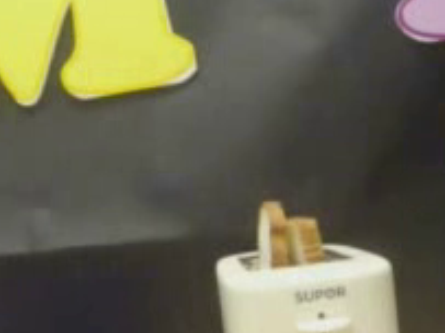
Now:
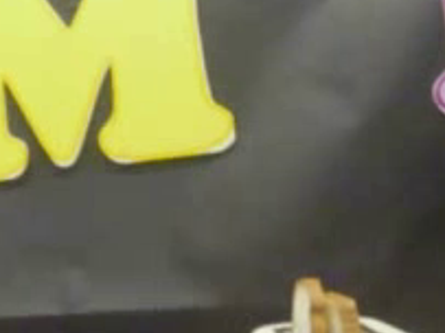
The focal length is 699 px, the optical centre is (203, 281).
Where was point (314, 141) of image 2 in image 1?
[276, 67]
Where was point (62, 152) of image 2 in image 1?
[25, 91]
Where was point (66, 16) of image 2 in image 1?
out of view
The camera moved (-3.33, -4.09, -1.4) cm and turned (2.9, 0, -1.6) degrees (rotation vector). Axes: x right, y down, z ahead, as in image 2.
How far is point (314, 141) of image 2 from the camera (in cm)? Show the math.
Same point in image 1: (276, 67)
Lens distortion: too large to triangulate
Depth by eye ≈ 68.9 cm
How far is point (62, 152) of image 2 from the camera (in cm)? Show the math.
Same point in image 1: (25, 91)
Lens distortion: too large to triangulate
Depth by eye ≈ 76.5 cm
